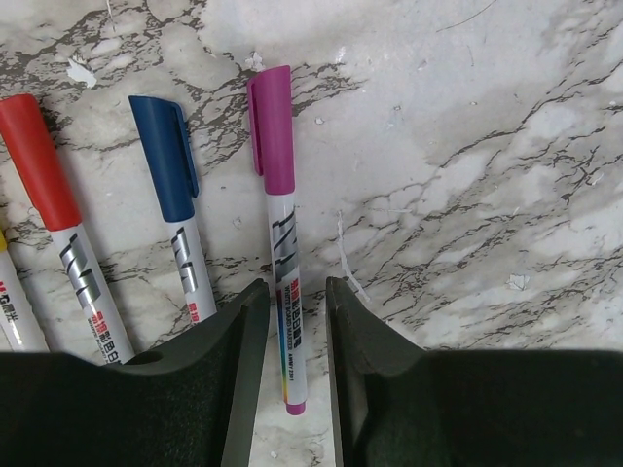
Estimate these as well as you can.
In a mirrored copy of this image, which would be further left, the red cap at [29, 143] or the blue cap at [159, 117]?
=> The blue cap.
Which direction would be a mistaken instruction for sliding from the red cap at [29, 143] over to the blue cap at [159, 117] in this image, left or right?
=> Left.
